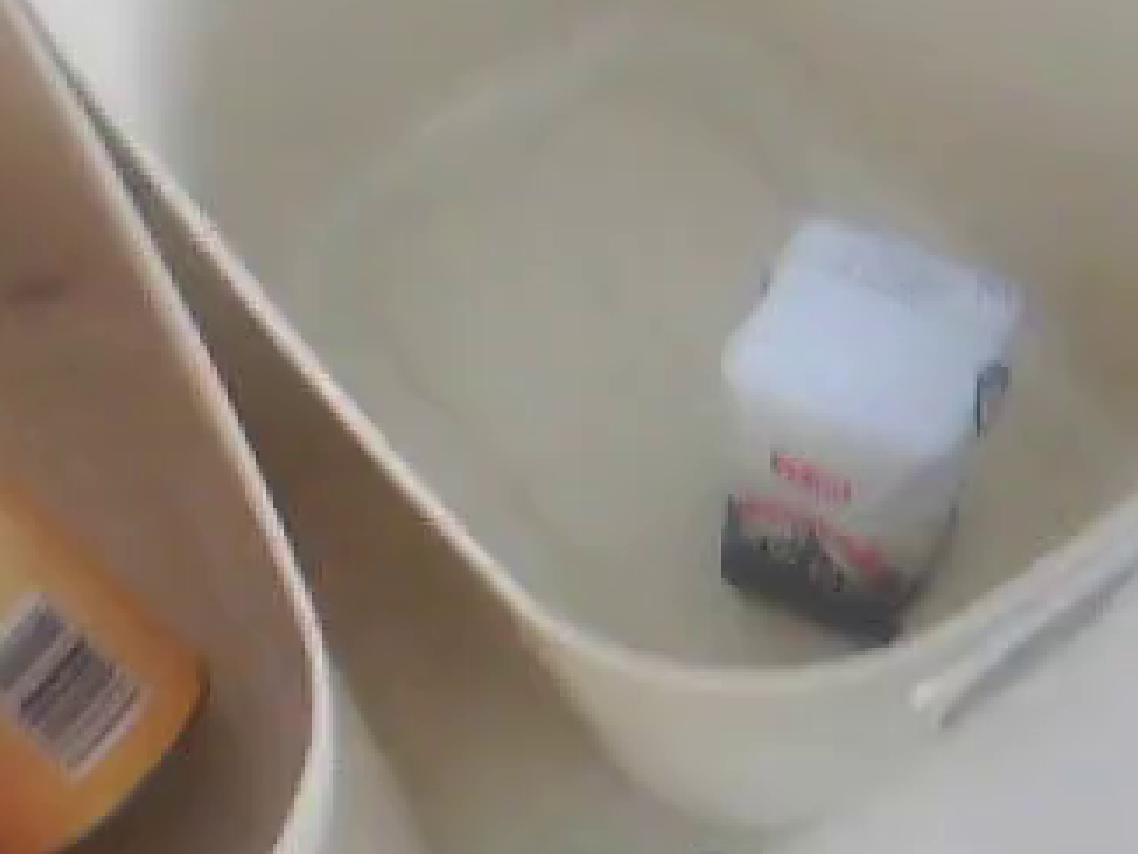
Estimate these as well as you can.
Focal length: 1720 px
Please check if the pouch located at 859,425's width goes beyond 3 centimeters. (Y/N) Y
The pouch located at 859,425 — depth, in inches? 12.8 inches
